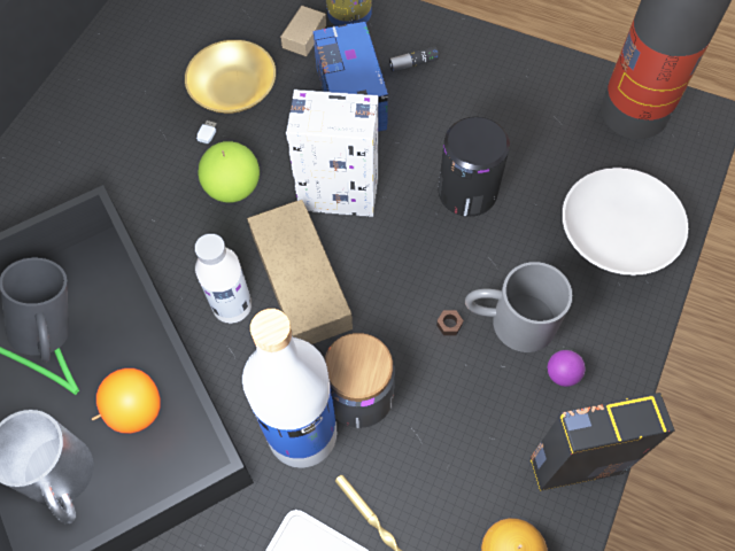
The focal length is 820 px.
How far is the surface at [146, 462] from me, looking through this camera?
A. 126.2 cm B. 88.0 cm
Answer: B
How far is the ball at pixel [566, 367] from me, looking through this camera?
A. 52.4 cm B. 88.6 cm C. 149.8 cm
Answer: B
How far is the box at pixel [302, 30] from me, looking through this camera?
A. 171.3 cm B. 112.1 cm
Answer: B
